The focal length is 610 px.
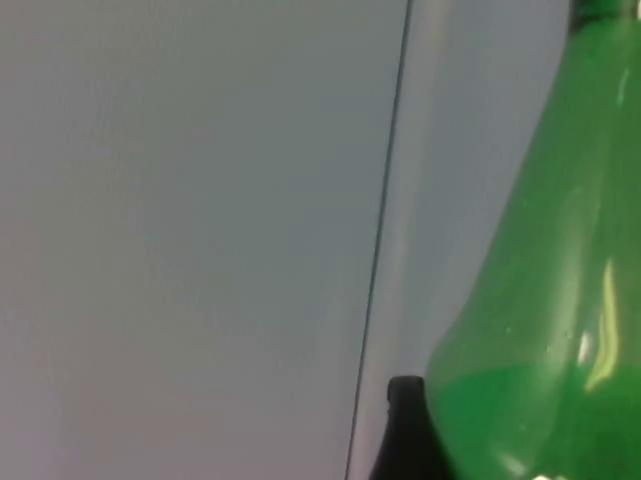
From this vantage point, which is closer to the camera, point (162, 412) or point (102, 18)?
point (102, 18)

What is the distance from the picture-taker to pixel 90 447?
1.152 feet

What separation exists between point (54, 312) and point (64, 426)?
0.066m

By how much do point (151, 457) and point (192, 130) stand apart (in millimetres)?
191

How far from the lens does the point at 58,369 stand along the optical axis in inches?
13.39

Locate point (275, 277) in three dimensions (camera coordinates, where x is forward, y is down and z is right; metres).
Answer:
(0.354, 0.015, -0.028)

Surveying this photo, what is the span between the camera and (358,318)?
0.374m

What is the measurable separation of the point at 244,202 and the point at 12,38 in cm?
13.5

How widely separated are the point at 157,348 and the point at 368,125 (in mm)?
173

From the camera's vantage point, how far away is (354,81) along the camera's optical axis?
33.0 centimetres

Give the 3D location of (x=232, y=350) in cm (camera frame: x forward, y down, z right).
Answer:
(36.1, 5.8, -5.4)

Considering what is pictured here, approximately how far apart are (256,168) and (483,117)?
126mm

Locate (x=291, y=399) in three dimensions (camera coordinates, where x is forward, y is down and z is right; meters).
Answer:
(0.372, 0.090, -0.020)

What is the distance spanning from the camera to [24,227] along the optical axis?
31.9 cm

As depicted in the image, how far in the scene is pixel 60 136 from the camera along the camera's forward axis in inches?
12.19

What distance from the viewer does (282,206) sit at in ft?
1.124

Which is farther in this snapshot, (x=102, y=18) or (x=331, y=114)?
(x=331, y=114)

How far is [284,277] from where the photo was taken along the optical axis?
355mm

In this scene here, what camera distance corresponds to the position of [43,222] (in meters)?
0.320

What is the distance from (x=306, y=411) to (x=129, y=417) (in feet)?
0.339

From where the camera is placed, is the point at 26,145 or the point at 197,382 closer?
the point at 26,145
